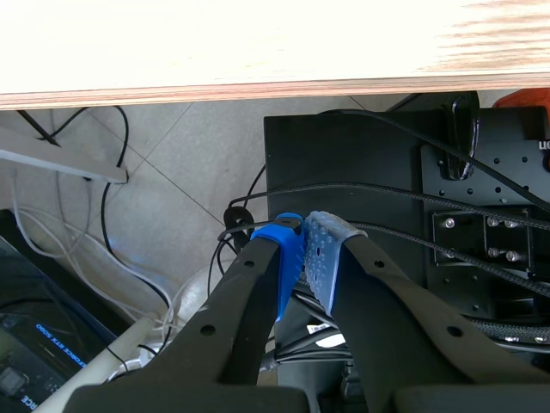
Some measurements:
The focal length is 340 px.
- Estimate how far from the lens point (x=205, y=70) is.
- about 114 mm
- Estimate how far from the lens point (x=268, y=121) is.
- about 346 mm
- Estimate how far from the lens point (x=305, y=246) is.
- about 128 mm
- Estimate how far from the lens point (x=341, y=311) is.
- about 104 mm
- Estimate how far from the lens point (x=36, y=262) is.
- about 751 mm
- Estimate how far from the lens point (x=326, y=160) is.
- about 349 mm
